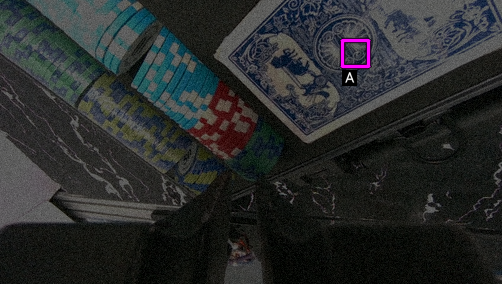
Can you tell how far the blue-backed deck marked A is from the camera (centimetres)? 10
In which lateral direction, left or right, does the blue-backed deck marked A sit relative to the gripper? right
